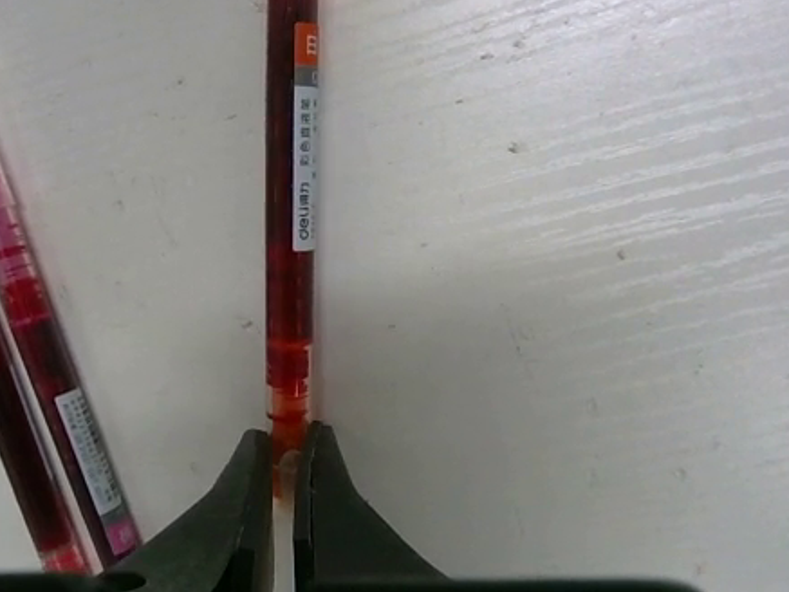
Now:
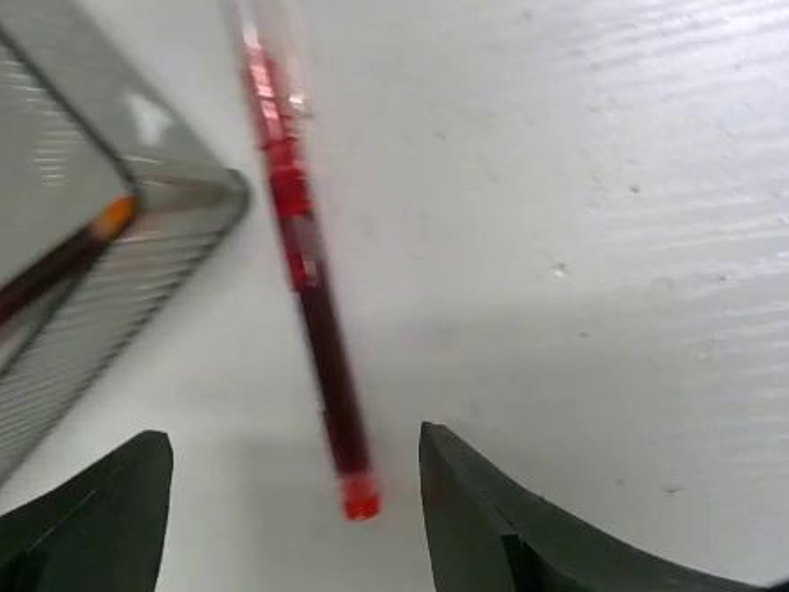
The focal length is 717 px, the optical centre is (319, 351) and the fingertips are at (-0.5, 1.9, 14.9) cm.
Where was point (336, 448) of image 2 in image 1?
[38, 530]
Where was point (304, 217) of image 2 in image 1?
out of view
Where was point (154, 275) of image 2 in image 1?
out of view
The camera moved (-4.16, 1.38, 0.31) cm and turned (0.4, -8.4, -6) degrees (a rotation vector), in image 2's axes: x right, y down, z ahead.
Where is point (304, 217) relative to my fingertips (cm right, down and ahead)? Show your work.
Same point in image 1: out of view, so can't triangulate
Depth by eye ≈ 17.0 cm
Right of the camera = (x - centre x) · depth / focal length = (304 - 319) · 17.0 / 717 = -0.4 cm
Down from the camera = (y - centre y) · depth / focal length = (217 - 351) · 17.0 / 717 = -3.2 cm
From the fingertips = (right, down, depth) - fingertips = (-0.4, -3.2, 17.0) - (-0.5, 1.9, 14.9) = (0.1, -5.1, 2.1) cm
Is that point where the fingertips would close? no
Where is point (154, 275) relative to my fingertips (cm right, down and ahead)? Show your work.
Same point in image 1: out of view, so can't triangulate
Depth by eye ≈ 16.9 cm
Right of the camera = (x - centre x) · depth / focal length = (154 - 319) · 16.9 / 717 = -3.9 cm
Down from the camera = (y - centre y) · depth / focal length = (275 - 351) · 16.9 / 717 = -1.8 cm
From the fingertips = (right, down, depth) - fingertips = (-3.9, -1.8, 16.9) - (-0.5, 1.9, 14.9) = (-3.4, -3.7, 2.0) cm
Is that point where the fingertips would close? no
